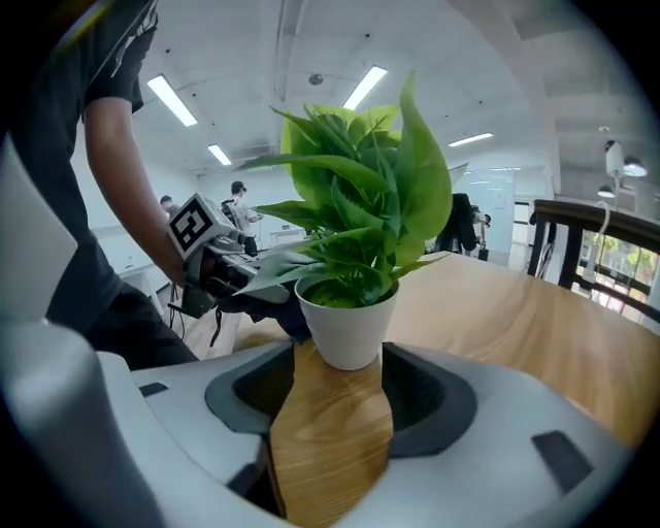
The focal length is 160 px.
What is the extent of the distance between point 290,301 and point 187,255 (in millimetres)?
165

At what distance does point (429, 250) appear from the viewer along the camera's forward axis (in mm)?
1774

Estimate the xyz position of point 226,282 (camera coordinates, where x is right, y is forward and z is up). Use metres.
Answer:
(-0.145, 0.189, -0.022)

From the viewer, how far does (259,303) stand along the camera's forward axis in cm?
20.3

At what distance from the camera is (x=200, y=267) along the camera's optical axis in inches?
6.93

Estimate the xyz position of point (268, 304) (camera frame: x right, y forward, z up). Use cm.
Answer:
(-9.0, 20.6, -5.4)

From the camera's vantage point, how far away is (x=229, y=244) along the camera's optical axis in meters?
0.210

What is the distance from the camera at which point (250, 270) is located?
0.192 meters

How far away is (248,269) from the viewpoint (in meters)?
0.190

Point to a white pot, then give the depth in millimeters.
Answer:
(349, 324), 156 millimeters

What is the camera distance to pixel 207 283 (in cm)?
18.5

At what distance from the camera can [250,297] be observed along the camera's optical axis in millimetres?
196
